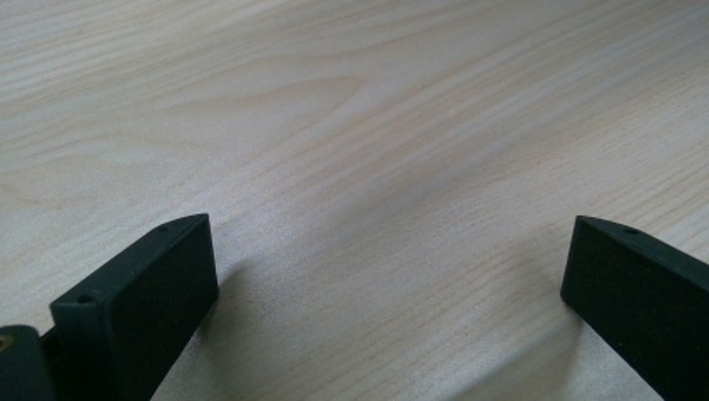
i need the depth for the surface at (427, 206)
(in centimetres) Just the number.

12.0

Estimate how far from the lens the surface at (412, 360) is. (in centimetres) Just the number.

9.8

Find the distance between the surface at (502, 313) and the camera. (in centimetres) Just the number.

10.4

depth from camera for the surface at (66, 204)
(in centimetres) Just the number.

12.0

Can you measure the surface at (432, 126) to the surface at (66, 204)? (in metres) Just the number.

0.130

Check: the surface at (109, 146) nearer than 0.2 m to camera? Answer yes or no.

yes

